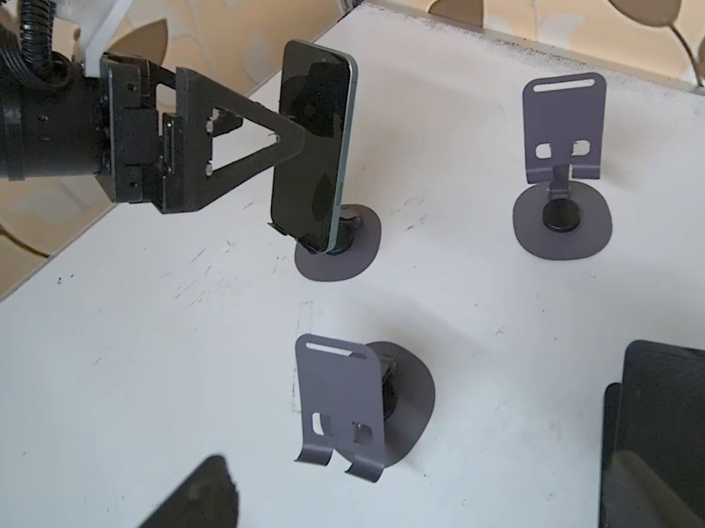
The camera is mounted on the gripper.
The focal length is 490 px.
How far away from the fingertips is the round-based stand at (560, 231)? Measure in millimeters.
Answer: 348 mm.
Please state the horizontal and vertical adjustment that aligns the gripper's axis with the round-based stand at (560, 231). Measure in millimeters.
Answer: 124 mm right, 123 mm down.
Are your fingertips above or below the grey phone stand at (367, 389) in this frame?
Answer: Below.
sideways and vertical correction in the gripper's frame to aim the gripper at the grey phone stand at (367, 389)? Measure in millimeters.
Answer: 30 mm left, 140 mm down.
